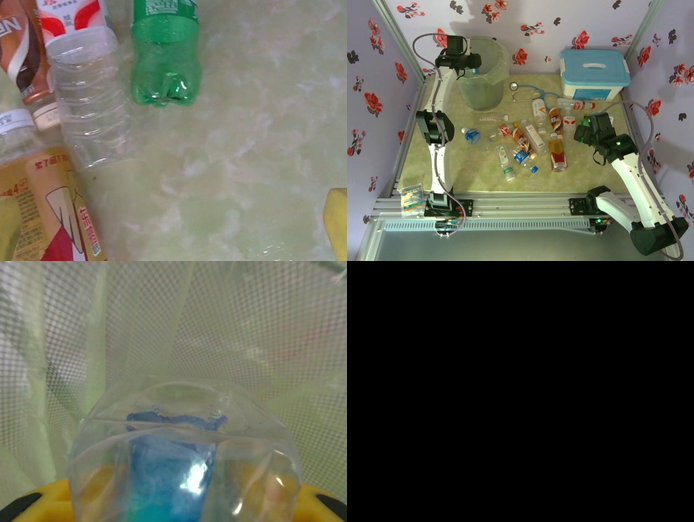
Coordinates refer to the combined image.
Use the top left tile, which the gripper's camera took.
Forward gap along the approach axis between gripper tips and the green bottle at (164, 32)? 6.9 in
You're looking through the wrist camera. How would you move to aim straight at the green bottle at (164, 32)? left: 0.1 in, then up: 0.3 in
